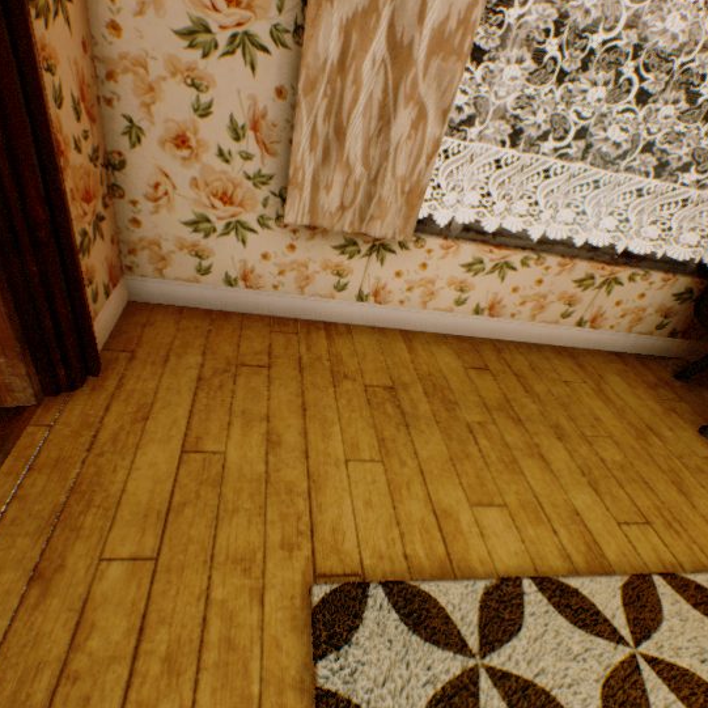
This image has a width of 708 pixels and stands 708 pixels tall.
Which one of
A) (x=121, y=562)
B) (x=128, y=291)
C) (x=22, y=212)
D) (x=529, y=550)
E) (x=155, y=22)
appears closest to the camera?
(x=121, y=562)

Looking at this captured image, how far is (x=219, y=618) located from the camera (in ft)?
3.99

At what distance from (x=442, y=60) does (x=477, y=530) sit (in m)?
2.02

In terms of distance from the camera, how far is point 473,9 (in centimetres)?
183

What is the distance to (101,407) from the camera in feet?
5.82

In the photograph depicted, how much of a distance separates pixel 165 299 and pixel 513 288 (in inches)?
86.6

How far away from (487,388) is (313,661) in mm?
1754

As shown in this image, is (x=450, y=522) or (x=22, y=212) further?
(x=450, y=522)

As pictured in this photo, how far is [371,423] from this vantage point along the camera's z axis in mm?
2048

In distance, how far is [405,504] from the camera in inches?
66.9

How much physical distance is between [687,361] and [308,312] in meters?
3.03

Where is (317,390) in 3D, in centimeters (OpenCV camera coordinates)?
(-19, 20, 216)

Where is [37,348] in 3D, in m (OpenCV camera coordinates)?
(-1.25, -0.02, 1.62)

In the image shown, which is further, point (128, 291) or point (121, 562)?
point (128, 291)

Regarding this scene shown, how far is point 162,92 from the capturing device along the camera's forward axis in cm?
192

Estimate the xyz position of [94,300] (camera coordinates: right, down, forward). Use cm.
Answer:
(-123, -25, 197)

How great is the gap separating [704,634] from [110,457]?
228 centimetres

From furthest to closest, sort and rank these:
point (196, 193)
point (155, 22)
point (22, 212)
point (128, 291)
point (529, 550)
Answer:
1. point (128, 291)
2. point (196, 193)
3. point (155, 22)
4. point (529, 550)
5. point (22, 212)

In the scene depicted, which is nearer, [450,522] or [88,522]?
[88,522]

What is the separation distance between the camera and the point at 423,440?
2030 millimetres

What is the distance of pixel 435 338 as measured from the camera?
286 centimetres

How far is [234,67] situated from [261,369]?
4.55 feet

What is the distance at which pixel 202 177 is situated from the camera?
2.15m
